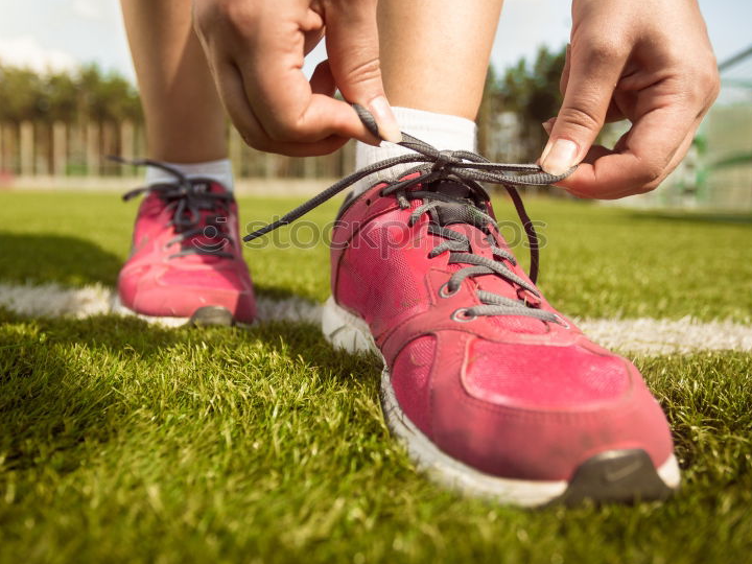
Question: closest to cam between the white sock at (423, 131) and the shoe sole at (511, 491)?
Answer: the shoe sole

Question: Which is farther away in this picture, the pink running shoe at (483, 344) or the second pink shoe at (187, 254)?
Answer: the second pink shoe

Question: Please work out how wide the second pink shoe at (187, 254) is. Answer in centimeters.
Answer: about 10.1 cm

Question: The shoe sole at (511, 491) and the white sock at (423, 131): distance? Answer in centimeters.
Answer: about 22.7 cm

